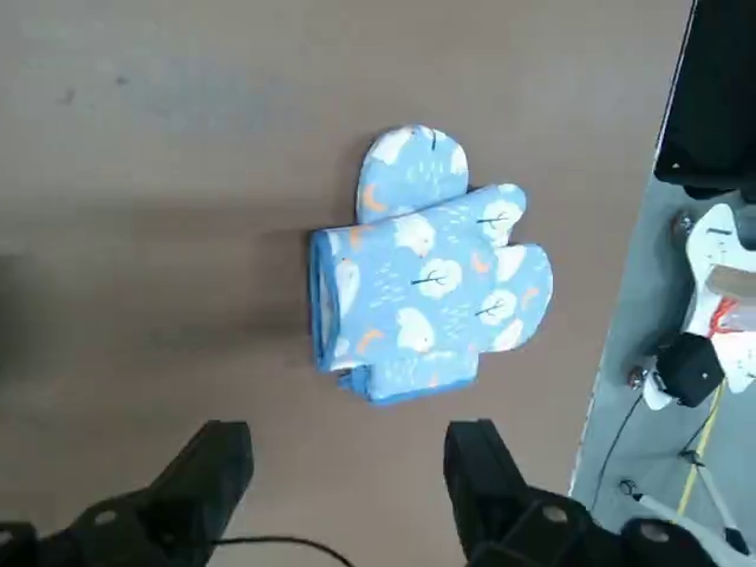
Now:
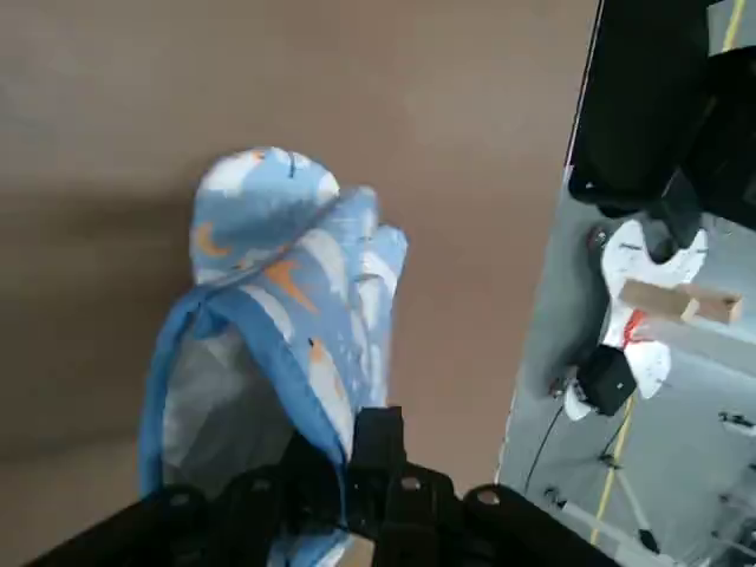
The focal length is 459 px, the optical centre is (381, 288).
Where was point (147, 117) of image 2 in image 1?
[332, 104]
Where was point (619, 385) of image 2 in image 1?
[704, 375]
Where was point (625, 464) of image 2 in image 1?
[707, 462]
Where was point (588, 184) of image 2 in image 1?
[675, 165]
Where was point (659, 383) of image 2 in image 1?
[750, 378]
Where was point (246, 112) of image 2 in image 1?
[399, 98]
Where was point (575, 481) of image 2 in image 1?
[654, 475]
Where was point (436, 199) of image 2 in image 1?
[541, 168]
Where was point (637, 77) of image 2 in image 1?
[733, 52]
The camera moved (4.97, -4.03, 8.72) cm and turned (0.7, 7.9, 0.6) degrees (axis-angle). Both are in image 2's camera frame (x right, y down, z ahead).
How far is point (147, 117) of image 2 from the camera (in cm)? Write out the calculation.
In image 1: (332, 104)
Lens distortion: small
With the camera's turn undone = (332, 104) rotated by (-0.7, -7.9, -0.6) degrees = (265, 107)
Parallax in x = 265 - 147 = 118 px
Pixels from centre = 265 - 381 = -116 px
Depth = (focal length * move right - pixels from centre * move ahead) / parallax = (459 * 4.97 - (-116) * 8.72) / 118 = (2281.23 - (-1011.52)) / 118 = 3292.75 / 118 = 27.9 cm
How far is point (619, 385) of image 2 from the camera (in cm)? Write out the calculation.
In image 1: (704, 375)
Lens distortion: small
With the camera's turn undone = (704, 375) rotated by (-0.7, -7.9, -0.6) degrees = (619, 371)
Parallax in y = 371 - 385 = -14 px
Pixels from centre = 371 - 288 = 83 px
Depth = (focal length * move down - pixels from centre * move ahead) / parallax = (459 * (-4.03) - 83 * 8.72) / (-14) = (-1849.77 - 723.76) / (-14) = -2573.53 / (-14) = 183.8 cm
